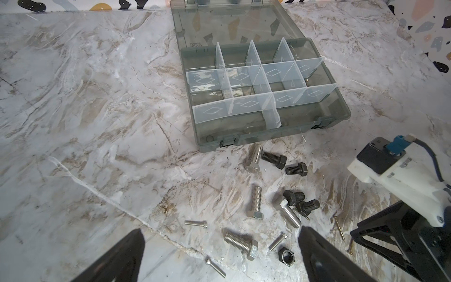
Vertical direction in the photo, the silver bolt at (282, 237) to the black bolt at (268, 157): up.
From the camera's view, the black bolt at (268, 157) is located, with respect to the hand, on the right.
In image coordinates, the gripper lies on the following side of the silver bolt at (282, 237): left.
